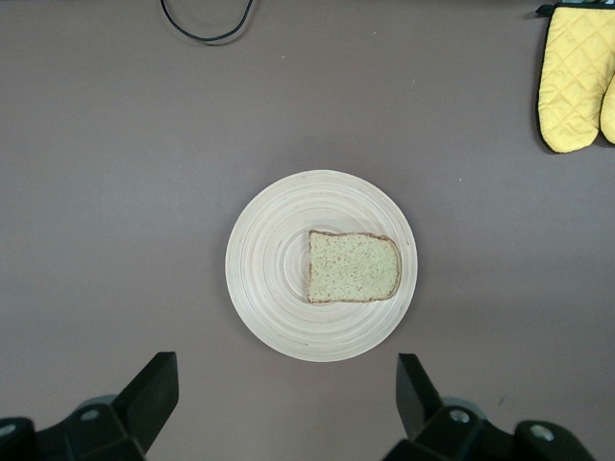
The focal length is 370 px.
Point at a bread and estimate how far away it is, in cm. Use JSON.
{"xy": [353, 266], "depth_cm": 58.5}
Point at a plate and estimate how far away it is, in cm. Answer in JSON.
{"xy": [280, 279], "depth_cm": 61.2}
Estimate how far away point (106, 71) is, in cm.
61.9
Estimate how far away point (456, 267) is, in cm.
62.0
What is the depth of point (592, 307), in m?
0.615
